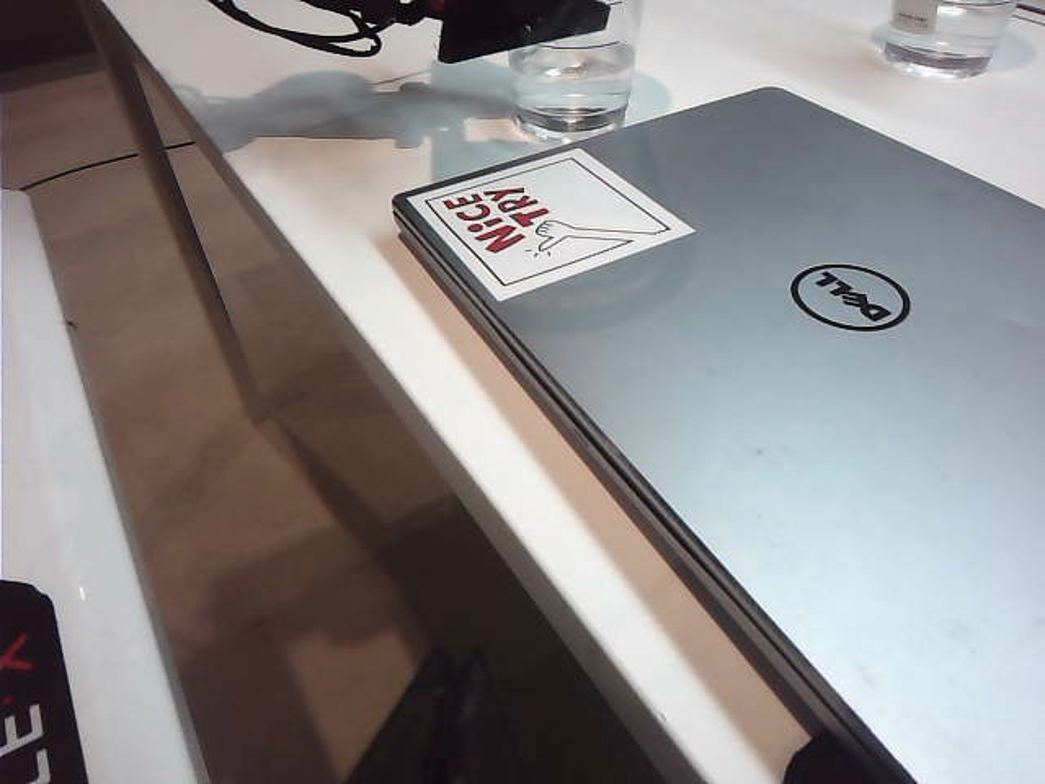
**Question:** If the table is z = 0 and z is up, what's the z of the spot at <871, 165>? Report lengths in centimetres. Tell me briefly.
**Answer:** It's 2.2 centimetres up.

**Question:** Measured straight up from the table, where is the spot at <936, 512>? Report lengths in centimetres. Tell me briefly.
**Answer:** Its height is 2.2 centimetres.

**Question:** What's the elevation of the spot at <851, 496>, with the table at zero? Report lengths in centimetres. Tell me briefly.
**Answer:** Its height is 2.2 centimetres.

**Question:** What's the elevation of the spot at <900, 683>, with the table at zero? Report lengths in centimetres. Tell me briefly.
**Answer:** Its height is 2.1 centimetres.

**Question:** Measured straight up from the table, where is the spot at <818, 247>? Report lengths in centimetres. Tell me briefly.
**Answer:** Its height is 2.2 centimetres.

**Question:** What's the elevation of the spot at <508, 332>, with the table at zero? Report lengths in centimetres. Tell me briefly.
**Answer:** Its height is 1.7 centimetres.

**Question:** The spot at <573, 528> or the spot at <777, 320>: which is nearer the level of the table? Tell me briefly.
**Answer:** The spot at <573, 528> is lower.

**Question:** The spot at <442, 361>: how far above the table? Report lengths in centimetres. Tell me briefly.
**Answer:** It's 0.0 centimetres up.

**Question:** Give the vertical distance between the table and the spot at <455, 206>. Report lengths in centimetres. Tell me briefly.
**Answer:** It's 1.9 centimetres up.

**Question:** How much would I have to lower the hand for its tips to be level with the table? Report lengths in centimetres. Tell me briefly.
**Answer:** The tips are 9.0 centimetres up.

